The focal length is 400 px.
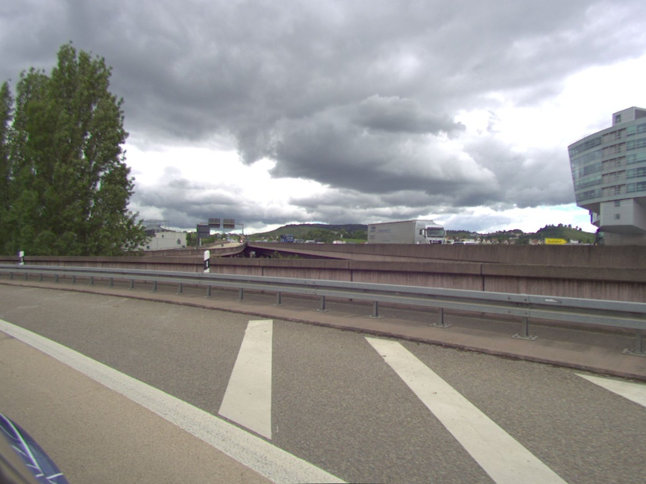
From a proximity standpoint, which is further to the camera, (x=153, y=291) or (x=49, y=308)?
(x=153, y=291)

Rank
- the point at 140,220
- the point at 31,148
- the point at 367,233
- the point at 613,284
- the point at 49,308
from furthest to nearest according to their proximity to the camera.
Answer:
the point at 367,233
the point at 140,220
the point at 31,148
the point at 49,308
the point at 613,284

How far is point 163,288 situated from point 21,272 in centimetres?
794

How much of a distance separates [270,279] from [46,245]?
31690mm

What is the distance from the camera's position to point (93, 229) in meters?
31.4

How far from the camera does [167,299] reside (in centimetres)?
1091

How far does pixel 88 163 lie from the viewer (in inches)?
1277

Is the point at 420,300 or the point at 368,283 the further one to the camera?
the point at 368,283

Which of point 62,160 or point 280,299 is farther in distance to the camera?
point 62,160

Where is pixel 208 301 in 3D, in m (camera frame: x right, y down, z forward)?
(-2.84, 1.45, 10.21)

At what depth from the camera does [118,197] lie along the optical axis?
32.2 meters

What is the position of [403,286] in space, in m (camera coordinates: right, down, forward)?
(1.32, 0.71, 6.54)

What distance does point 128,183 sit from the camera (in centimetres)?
3548

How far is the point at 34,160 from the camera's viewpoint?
37.0 metres

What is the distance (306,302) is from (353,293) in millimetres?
2590

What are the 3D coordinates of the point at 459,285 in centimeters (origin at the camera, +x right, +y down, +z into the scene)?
(251, 77, 725)

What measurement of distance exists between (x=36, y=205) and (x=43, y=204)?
169 cm

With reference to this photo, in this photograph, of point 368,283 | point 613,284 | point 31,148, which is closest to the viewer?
point 613,284

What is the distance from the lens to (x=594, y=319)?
475 centimetres

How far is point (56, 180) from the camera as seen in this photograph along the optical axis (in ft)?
99.2

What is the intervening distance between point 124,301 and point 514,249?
16273 millimetres

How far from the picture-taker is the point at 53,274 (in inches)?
610

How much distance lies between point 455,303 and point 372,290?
1.53 metres
